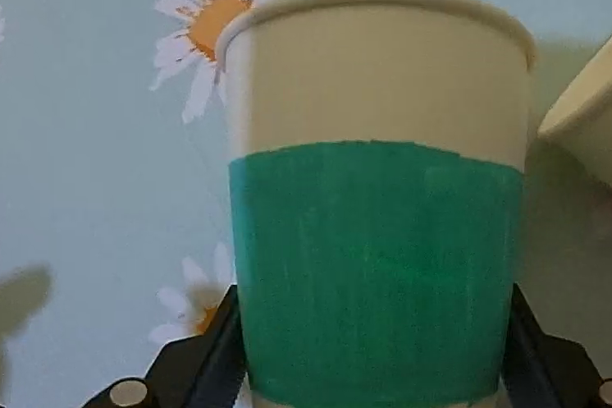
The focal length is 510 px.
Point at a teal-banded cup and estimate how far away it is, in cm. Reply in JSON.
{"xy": [376, 107], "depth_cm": 8.2}
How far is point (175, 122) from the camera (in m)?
0.159
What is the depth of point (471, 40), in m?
0.085
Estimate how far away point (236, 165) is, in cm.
9.5
